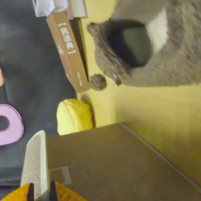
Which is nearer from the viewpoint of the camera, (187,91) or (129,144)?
(187,91)

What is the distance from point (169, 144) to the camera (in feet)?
0.699

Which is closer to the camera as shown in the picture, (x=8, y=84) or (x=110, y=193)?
(x=110, y=193)

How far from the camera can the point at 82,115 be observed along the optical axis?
0.518 m

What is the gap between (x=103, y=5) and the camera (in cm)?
30.2

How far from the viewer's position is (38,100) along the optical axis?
35.14 inches

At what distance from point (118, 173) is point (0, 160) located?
1.019m

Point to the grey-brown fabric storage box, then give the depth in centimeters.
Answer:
(126, 179), 17.4 centimeters

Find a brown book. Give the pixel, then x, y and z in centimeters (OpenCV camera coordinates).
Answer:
(68, 50), at (-8.2, -16.1, 47.2)

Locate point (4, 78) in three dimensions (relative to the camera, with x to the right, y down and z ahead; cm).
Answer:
(-48.3, -14.3, 80.5)

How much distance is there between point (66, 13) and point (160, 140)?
41.1 centimetres

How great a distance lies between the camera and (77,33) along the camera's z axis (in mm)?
487

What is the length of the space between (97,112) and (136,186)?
360 millimetres

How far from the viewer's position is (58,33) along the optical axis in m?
0.446

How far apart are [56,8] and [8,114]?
2.355 ft

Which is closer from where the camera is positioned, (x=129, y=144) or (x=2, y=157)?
(x=129, y=144)

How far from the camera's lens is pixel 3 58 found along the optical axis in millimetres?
776

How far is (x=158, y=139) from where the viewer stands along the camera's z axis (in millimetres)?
236

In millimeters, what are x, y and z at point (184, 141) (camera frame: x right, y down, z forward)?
(101, 49, 185)
